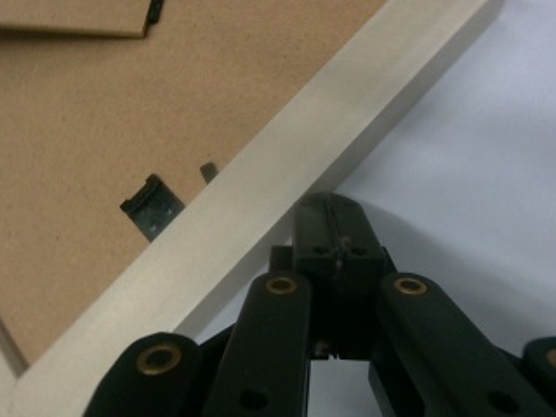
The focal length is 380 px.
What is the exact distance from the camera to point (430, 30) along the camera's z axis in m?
0.136

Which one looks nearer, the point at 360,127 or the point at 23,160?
the point at 360,127

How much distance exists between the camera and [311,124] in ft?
0.405

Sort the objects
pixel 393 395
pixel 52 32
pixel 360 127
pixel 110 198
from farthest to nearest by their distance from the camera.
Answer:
1. pixel 52 32
2. pixel 110 198
3. pixel 360 127
4. pixel 393 395

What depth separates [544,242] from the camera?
12.5 cm

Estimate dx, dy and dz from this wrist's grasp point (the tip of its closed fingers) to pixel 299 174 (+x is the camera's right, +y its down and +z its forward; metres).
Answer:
(-0.005, -0.017, 0.005)

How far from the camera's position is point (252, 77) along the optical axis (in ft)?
0.526

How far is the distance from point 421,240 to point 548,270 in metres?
0.041

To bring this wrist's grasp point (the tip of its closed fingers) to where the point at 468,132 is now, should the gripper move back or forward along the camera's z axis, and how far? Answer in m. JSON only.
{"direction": "forward", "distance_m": 0.028}

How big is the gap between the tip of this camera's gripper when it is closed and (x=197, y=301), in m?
0.041

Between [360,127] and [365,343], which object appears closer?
[365,343]

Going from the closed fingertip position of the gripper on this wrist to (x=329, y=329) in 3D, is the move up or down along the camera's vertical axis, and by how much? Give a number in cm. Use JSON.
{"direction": "down", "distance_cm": 1.9}

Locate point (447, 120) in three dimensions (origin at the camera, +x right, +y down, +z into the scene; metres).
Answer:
(0.065, -0.034, 0.144)

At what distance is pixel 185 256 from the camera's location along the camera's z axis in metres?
0.122

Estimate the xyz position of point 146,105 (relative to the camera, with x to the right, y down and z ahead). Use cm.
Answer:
(-5.9, -4.6, 17.0)

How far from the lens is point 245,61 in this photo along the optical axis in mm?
163

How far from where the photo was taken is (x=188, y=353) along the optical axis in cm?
5.8

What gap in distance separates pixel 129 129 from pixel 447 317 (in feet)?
0.498

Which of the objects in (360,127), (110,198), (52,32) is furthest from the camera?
(52,32)

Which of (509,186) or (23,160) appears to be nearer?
(509,186)

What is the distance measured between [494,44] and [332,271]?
129mm

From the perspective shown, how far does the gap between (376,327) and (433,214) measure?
0.073 metres

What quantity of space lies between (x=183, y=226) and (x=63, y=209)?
0.235ft

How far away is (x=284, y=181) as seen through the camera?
0.388 ft

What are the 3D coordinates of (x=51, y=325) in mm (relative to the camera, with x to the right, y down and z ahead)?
(-87, 45, 145)

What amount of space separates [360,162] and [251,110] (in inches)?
2.06

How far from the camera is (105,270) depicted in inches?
5.77
